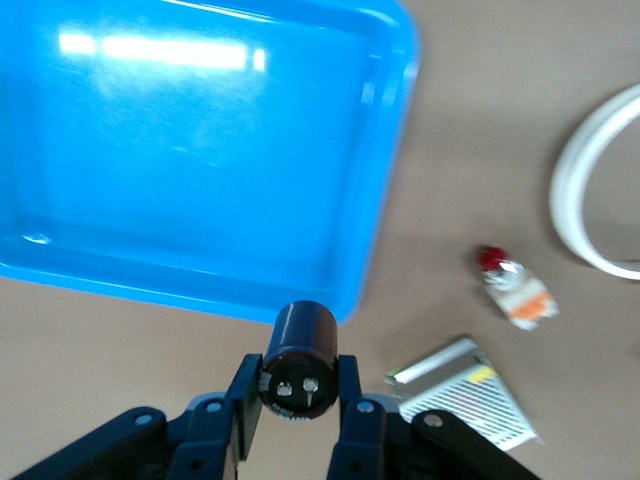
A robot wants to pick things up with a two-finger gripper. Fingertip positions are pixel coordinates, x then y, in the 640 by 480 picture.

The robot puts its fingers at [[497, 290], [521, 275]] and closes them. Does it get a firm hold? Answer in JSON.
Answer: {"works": false, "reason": "too_narrow"}

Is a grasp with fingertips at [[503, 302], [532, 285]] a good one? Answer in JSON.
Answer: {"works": false, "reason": "too_narrow"}

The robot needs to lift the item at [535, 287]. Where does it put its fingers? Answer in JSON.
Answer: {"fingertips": [[482, 301], [537, 263]]}

